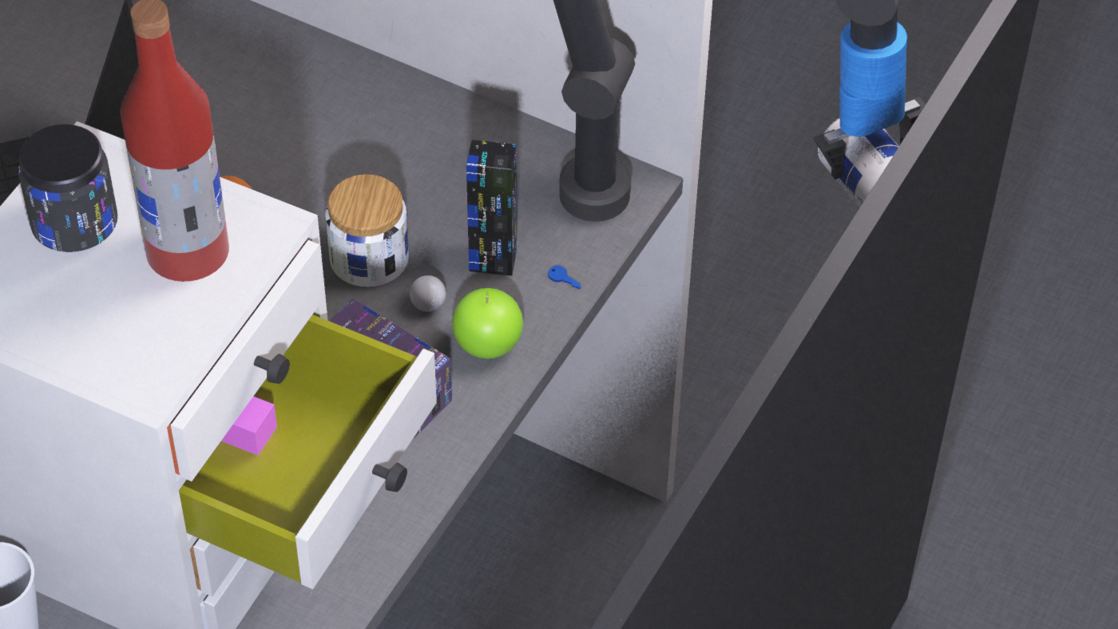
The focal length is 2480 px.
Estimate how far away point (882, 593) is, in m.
3.049
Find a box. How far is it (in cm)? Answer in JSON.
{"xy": [492, 207], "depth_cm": 268.3}
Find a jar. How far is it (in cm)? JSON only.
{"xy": [366, 231], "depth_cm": 268.2}
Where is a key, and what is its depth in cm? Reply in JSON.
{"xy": [561, 276], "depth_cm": 276.5}
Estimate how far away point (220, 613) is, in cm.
240.5
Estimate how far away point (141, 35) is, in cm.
204.1
